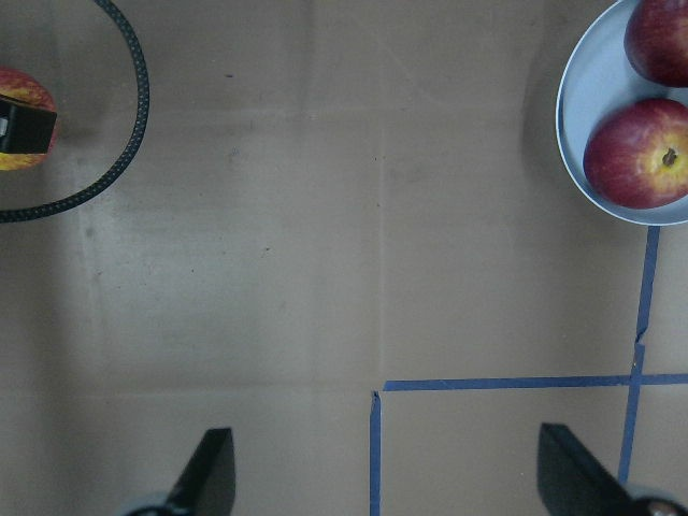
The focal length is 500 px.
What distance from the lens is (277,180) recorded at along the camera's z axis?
0.41 metres

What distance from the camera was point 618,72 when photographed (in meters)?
0.39

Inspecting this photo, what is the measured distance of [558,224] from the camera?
0.42 metres

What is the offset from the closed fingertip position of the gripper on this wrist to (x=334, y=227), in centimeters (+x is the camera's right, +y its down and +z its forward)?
(-2.4, -8.3, 25.8)

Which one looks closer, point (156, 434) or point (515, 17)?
point (515, 17)

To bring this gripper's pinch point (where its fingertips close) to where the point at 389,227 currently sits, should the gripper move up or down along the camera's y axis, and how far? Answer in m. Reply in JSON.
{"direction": "up", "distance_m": 0.083}

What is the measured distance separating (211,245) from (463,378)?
0.25m

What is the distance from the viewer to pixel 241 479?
18.38 inches

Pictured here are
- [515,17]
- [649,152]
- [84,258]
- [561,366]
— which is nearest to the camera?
[649,152]

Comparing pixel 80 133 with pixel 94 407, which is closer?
pixel 80 133

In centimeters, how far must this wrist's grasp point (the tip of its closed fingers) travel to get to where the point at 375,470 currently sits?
33.9

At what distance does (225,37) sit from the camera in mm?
385

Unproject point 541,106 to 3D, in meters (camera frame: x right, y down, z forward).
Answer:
(0.153, -0.119, 0.398)

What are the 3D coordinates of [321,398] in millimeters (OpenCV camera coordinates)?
(-26, 130, 450)

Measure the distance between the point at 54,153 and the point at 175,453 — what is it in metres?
0.28

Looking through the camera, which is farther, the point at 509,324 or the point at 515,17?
the point at 509,324

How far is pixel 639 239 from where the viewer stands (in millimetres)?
422

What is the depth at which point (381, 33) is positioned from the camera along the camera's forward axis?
38.6cm

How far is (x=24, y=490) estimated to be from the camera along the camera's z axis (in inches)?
18.35

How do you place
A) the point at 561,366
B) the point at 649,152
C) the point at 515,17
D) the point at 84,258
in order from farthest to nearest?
the point at 561,366 > the point at 84,258 > the point at 515,17 > the point at 649,152

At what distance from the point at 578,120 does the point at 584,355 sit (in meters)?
0.20

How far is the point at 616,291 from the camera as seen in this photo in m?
0.43

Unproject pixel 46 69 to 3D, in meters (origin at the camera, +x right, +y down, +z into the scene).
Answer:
(-0.238, -0.145, 0.387)

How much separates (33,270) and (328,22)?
0.32 m

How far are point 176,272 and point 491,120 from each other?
0.29 meters

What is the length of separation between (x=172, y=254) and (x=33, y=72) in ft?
0.58

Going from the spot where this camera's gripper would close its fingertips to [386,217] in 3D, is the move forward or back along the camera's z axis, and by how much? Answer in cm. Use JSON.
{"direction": "forward", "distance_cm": 25.6}
